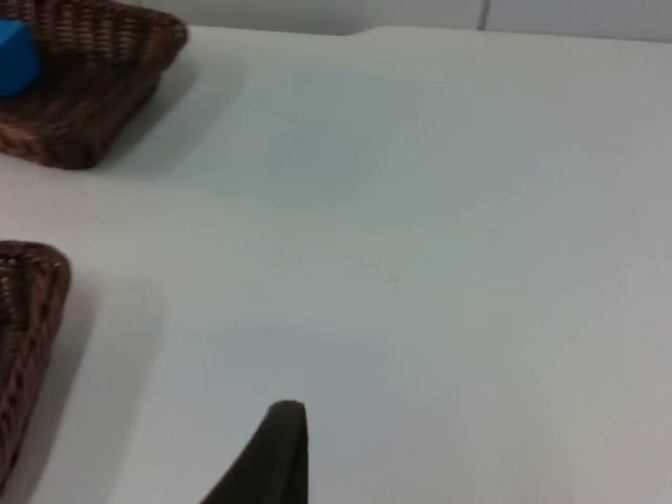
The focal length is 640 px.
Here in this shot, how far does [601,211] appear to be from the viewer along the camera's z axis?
53.8cm

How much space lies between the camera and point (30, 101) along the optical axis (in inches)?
24.16

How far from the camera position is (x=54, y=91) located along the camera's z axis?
24.58 inches

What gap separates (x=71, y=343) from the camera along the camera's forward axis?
1.486 ft

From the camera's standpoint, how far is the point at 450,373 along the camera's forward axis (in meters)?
0.44

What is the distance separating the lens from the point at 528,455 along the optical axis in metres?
0.40

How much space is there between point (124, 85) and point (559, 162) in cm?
38.7

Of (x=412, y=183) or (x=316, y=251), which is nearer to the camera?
(x=316, y=251)

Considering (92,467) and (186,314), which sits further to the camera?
(186,314)

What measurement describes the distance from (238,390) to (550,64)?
1.597 ft

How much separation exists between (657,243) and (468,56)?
0.974ft

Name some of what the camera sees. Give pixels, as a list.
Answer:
- blue cube (14, 58)

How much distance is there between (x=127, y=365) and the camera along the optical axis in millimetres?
441

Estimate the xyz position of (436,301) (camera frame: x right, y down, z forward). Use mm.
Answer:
(76, 23, 476)

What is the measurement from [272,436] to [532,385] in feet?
1.20

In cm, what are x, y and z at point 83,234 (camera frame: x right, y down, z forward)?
(-20.3, -2.9, 52.1)

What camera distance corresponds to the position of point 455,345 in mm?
451

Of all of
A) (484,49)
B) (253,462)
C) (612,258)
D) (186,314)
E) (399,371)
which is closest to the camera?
(253,462)
